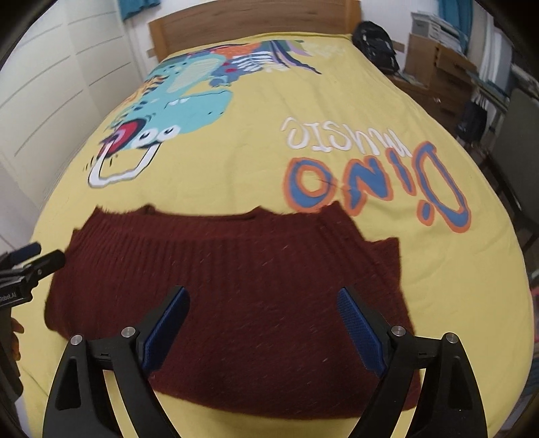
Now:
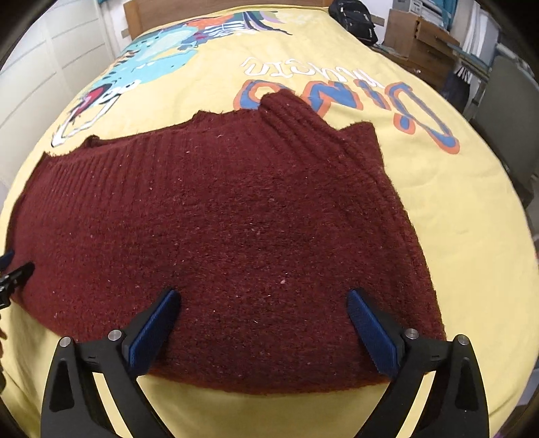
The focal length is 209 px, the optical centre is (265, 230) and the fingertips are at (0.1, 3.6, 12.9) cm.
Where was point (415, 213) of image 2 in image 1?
[416, 305]
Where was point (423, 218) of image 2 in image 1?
[422, 307]
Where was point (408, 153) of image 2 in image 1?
[423, 246]
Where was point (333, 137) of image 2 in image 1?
[370, 258]
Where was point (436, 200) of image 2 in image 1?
[436, 289]
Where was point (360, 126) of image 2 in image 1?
[389, 243]
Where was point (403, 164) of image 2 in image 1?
[416, 259]
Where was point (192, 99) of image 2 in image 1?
[242, 175]
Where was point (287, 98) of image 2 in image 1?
[339, 214]
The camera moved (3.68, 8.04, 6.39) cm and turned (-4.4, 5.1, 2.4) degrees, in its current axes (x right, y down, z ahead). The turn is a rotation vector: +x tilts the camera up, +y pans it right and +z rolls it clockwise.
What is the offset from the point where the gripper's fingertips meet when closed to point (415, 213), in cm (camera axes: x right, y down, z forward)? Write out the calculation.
Same point in image 1: (416, 305)
Lens distortion: too large to triangulate
Depth ≈ 14.7 cm
Right of the camera ≈ 13.0 cm
Down from the camera ≈ -1.5 cm
Offset = (right, down, depth) - fingertips = (13.0, -1.5, 14.7) - (0.1, 3.6, 12.9) = (12.9, -5.1, 1.8) cm
Would the fingertips close on that exact spot? no
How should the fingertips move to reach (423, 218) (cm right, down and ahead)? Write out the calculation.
Same point in image 1: (422, 307)
Lens distortion: too large to triangulate
Depth ≈ 14.5 cm
Right of the camera ≈ 13.9 cm
Down from the camera ≈ -1.1 cm
Offset = (right, down, depth) - fingertips = (13.9, -1.1, 14.5) - (0.1, 3.6, 12.9) = (13.8, -4.7, 1.6) cm
Would the fingertips close on that exact spot? no
